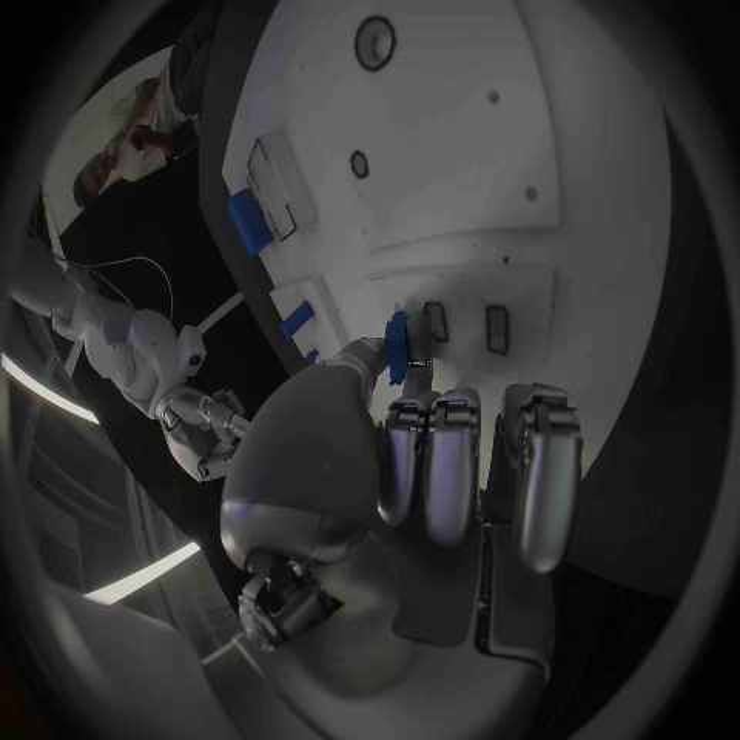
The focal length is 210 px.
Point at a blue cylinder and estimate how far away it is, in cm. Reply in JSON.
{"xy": [304, 312], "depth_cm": 19.4}
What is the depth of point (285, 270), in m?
0.224
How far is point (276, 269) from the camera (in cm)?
24.0
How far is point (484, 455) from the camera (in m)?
0.157
